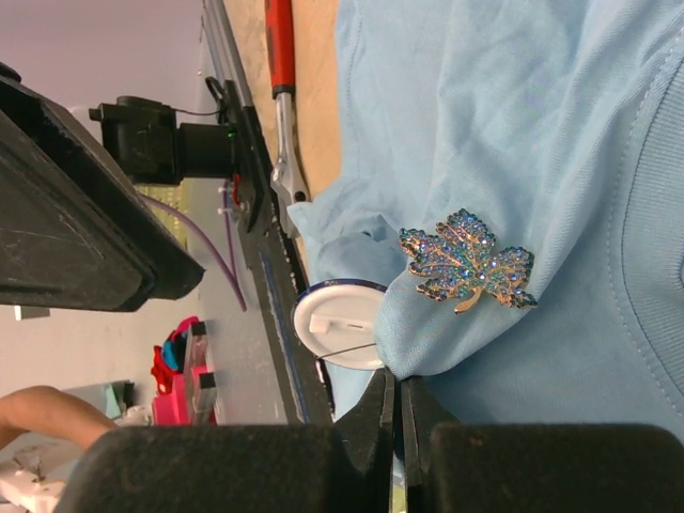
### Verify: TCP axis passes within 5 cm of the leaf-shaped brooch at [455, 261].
yes

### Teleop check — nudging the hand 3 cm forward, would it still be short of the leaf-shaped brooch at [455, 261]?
no

